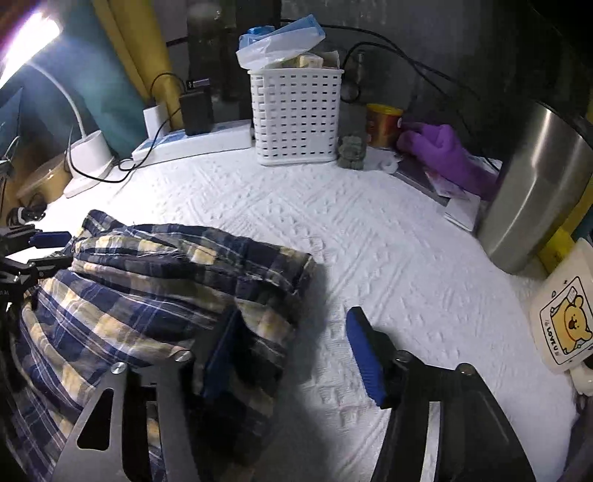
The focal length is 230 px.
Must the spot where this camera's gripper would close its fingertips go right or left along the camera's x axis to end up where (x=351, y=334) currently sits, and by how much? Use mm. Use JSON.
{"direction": "right", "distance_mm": 28}

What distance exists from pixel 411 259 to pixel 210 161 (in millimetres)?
261

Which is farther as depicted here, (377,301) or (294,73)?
(294,73)

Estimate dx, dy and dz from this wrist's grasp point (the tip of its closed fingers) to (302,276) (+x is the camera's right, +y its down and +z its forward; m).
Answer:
(0.004, -0.024, 0.003)

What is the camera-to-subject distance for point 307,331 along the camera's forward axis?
0.127 meters

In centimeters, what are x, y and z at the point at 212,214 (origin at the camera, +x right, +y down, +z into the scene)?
(-7.3, -3.6, 19.5)

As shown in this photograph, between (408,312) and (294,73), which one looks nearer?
(408,312)

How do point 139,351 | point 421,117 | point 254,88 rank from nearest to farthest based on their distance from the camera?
point 139,351 → point 254,88 → point 421,117

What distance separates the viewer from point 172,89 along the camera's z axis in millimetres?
246

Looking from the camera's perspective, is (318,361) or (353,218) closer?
(318,361)

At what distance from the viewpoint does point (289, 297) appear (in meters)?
0.119

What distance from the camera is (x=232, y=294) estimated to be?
0.110 meters

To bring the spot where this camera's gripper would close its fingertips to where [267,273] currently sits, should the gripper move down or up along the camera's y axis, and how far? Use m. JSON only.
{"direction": "up", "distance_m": 0.026}

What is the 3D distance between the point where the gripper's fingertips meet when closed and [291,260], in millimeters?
33

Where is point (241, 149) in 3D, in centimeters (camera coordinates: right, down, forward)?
(-7.3, -14.5, 28.7)

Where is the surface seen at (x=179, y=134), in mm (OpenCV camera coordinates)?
(-175, -183, 282)

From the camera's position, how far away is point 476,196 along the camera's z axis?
19.9 centimetres

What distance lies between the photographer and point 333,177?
0.232 m

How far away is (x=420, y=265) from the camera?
6.13 inches

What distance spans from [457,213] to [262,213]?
19.0 cm

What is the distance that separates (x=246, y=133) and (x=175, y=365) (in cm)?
29.5

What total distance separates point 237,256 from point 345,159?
0.603 feet

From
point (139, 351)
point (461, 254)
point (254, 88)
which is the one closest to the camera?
point (139, 351)

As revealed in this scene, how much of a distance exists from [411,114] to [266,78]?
0.216 meters

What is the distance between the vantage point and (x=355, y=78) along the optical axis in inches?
9.94

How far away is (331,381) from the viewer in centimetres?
10.8

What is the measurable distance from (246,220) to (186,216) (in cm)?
6.0
